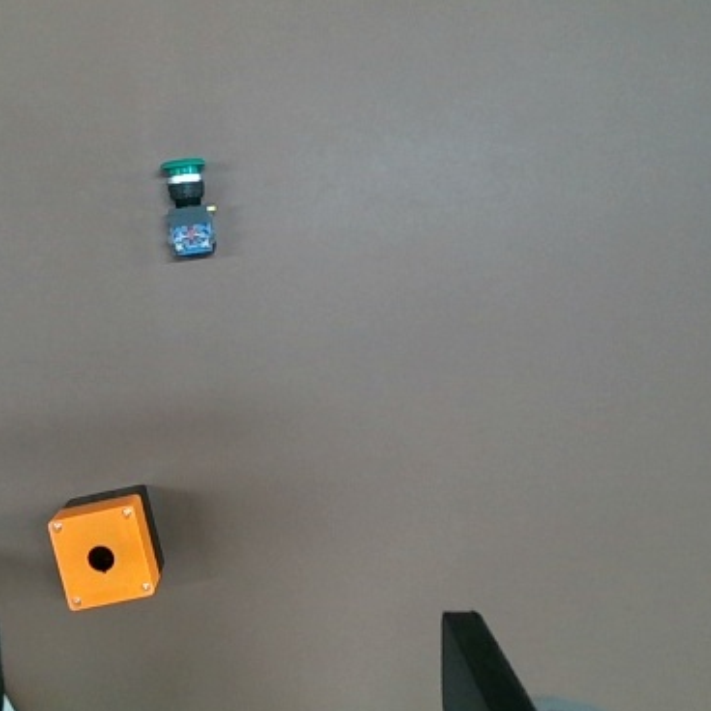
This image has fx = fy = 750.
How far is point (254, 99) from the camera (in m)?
0.620
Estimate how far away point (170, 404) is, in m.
0.649
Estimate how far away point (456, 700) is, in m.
0.138
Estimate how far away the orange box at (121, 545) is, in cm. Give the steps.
Real size ≈ 8.1 cm
Endpoints: (57, 561), (157, 537)
Size in the image = √((157 − 57)² + (561 − 537)²) = 103 px
Depth = focal length × real size ÷ size in the image = 750 × 8.1 ÷ 103 = 59.0 cm
